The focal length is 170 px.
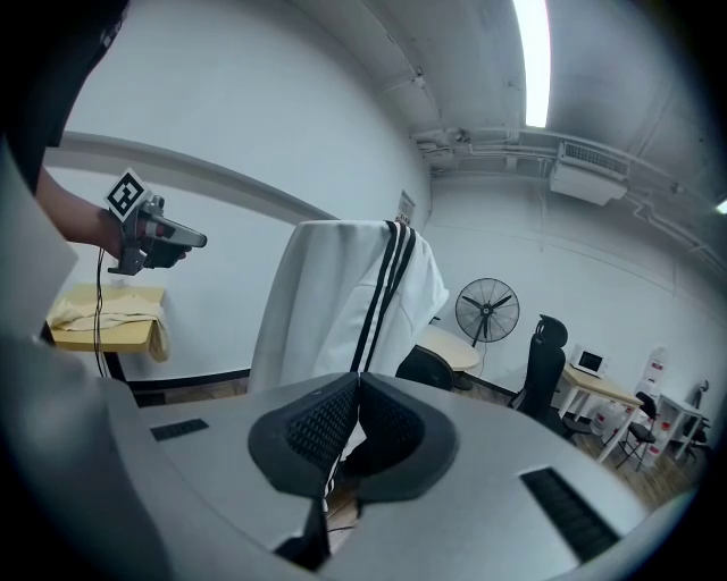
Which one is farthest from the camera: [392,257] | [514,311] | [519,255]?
[519,255]

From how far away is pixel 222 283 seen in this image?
96.9 cm

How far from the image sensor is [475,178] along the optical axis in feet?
7.152

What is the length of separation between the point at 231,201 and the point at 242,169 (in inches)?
9.12

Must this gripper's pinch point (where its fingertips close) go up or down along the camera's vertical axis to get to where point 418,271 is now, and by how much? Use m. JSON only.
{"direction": "up", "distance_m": 0.078}

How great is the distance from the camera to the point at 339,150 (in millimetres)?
1193

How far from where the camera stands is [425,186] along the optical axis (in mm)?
2423

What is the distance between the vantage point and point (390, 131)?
154.0 centimetres

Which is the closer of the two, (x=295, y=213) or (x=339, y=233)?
(x=339, y=233)

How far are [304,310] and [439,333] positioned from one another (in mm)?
1567

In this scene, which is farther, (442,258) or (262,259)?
(442,258)

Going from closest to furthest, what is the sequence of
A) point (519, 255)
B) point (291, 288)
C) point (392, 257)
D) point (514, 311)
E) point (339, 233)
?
point (392, 257) < point (339, 233) < point (291, 288) < point (514, 311) < point (519, 255)

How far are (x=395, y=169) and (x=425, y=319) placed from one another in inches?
84.56

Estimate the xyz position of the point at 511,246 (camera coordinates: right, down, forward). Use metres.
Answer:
(2.047, -0.584, 1.913)

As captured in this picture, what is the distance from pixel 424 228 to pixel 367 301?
2852 millimetres

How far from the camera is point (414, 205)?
230.0 centimetres

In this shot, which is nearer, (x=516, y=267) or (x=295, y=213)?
(x=295, y=213)

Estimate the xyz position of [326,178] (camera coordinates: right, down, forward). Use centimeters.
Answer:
(-28.6, -86.4, 119.9)

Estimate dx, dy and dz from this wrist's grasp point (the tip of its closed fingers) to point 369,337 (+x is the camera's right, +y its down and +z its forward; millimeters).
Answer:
(16, 11, 115)

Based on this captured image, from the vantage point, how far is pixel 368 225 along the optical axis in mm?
235

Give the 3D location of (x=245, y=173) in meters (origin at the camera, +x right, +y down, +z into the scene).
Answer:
(-0.690, -0.685, 0.786)

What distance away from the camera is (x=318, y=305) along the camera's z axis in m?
0.264

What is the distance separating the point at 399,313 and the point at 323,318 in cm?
11.6

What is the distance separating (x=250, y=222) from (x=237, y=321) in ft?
2.354

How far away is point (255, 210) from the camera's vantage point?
1018 millimetres

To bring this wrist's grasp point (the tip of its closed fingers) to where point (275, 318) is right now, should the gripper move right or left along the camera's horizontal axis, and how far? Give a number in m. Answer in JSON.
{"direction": "left", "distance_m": 0.166}

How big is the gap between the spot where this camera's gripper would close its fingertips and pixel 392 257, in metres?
0.158
